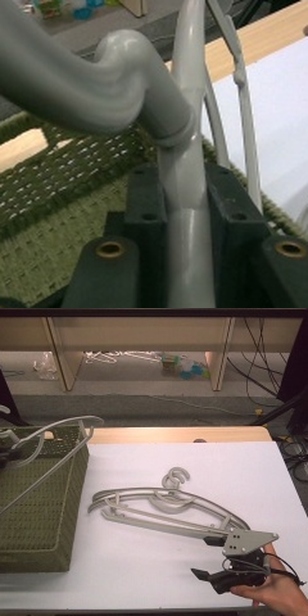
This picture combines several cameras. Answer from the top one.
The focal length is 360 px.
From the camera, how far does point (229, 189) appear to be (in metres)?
0.092

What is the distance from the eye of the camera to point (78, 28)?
1.830 meters

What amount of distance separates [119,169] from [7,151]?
0.140m

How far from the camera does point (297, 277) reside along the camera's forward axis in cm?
6.3

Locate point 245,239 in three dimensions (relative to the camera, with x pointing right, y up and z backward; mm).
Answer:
(20, -19, -78)

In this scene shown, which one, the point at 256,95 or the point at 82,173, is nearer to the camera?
the point at 82,173

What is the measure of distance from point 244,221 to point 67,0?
2.111 metres

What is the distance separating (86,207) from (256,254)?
0.297 metres

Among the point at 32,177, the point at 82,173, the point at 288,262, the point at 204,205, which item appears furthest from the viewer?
the point at 82,173

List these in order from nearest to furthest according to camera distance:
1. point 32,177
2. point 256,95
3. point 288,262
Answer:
point 288,262, point 32,177, point 256,95

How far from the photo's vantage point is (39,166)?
0.328 metres

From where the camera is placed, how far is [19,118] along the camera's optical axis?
11.28 inches

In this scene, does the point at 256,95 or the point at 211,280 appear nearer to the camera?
the point at 211,280

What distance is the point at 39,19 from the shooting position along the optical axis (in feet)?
6.219

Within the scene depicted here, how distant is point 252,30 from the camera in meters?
0.577

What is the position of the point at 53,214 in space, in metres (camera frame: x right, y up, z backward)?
(-0.099, -0.060, -0.352)

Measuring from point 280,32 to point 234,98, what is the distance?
189 mm

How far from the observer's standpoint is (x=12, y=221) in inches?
13.68

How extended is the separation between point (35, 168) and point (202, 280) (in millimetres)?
273

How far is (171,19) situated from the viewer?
1811mm

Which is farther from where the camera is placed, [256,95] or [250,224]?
[256,95]

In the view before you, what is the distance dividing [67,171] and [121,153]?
0.193ft

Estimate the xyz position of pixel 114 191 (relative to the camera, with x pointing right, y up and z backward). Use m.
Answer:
(-0.040, -0.038, -0.367)
